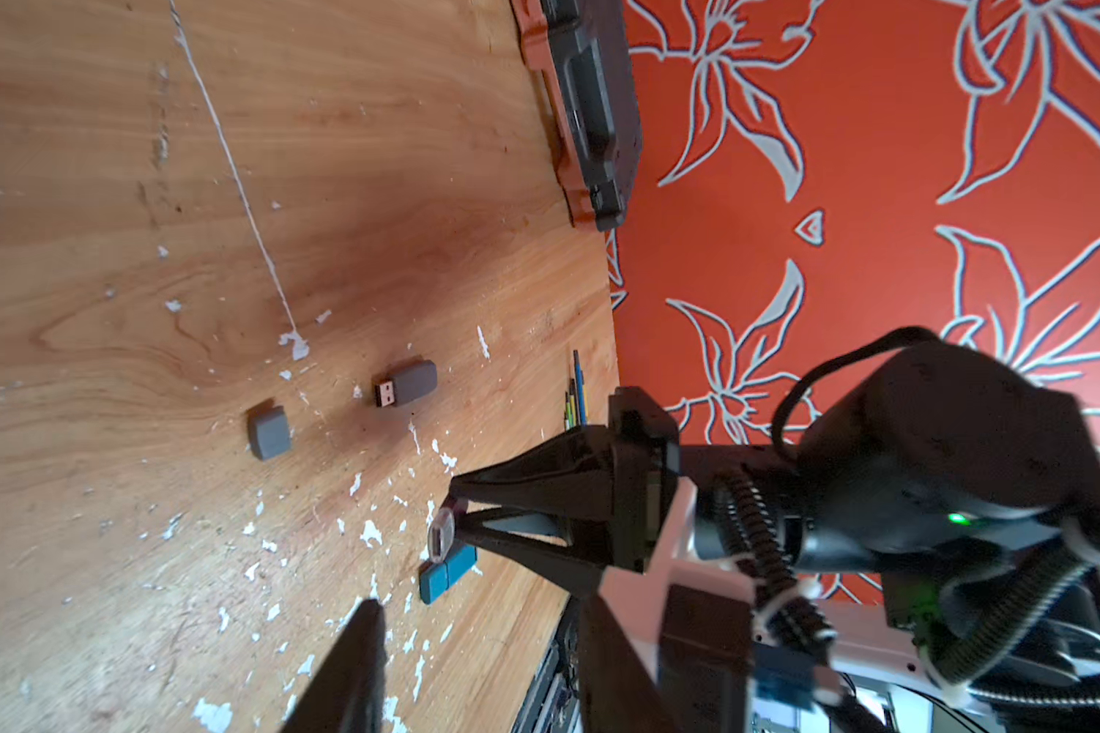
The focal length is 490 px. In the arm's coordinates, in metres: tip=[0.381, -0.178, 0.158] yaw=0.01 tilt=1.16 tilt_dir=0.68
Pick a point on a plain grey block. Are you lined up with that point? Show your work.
Plain grey block: pixel (271, 440)
Where the gripper would land if it went straight down: (122, 536)
Offset right in the picture ≈ 0.049 m
Offset up in the picture ≈ 0.027 m
Picture right, in the arm's axes = (cos(yaw), sin(yaw)) = (cos(0.01), sin(0.01)) = (1.000, 0.010)
Picture up, in the arm's axes = (-sin(yaw), cos(yaw)) = (-0.010, 1.000)
Move = offset right × picture right + offset up × picture up = 0.049 × (1.000, 0.010) + 0.027 × (-0.010, 1.000) = (0.049, 0.027) m
Goal = tip + move = (0.381, -0.178) + (0.049, 0.027) = (0.430, -0.151) m
Length of the move = √(0.049² + 0.027²) = 0.056 m
Lined up (within 0.02 m)? 0.056 ≥ 0.02, so no
